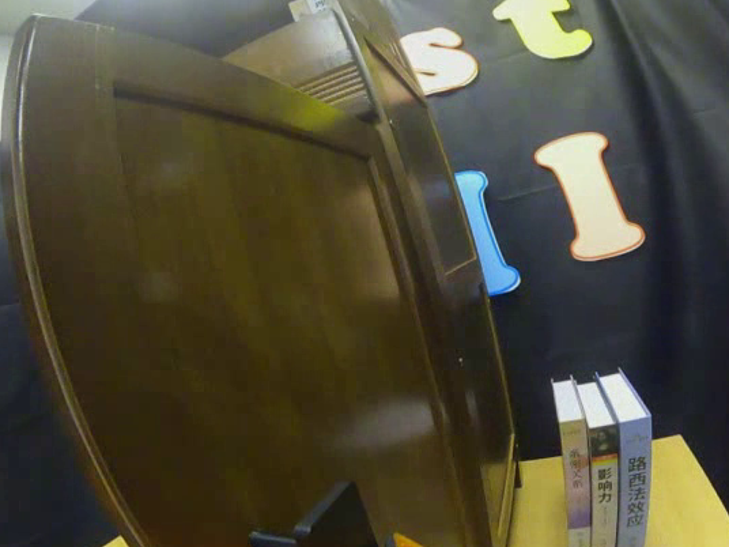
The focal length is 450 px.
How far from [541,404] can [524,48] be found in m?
0.973

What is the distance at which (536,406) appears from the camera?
0.886m

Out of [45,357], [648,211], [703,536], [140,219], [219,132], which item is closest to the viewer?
[45,357]

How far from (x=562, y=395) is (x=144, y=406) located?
533 millimetres

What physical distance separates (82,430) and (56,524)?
59.76 inches

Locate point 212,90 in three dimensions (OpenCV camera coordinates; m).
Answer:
(-0.062, -0.090, 0.162)

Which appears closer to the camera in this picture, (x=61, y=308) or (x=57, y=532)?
(x=61, y=308)

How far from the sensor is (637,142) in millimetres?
802

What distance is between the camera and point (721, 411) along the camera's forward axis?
632 millimetres

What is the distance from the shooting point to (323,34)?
342 mm

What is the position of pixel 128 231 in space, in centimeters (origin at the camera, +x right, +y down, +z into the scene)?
(-6.9, -1.7, 11.6)

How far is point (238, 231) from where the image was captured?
16.5 cm

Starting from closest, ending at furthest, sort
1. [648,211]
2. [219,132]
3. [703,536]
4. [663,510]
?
[219,132]
[703,536]
[663,510]
[648,211]

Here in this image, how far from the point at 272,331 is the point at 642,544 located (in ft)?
1.708

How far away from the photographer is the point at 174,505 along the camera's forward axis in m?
0.099

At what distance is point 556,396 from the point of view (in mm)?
509

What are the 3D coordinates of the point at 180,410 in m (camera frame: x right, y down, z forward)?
(-0.056, 0.045, 0.116)

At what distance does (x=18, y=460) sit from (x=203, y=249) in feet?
4.859

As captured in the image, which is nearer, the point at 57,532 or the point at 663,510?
the point at 663,510

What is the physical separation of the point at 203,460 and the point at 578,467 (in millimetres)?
460

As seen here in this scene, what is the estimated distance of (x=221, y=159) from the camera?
0.163 meters

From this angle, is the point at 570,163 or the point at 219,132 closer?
the point at 219,132

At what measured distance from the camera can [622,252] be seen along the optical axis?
2.713ft
